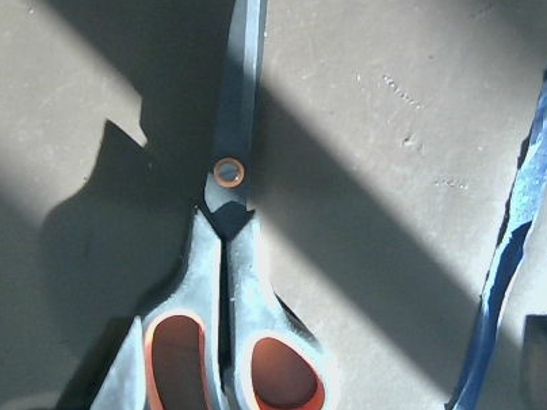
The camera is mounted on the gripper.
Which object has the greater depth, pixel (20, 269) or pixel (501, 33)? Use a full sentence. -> Checking pixel (20, 269) against pixel (501, 33), the farther from the camera turns out to be pixel (20, 269).
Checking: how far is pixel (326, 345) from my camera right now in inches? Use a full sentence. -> Pixel (326, 345) appears at a camera distance of 9.7 inches.
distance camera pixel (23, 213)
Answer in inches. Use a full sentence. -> Pixel (23, 213) has a depth from the camera of 9.2 inches.
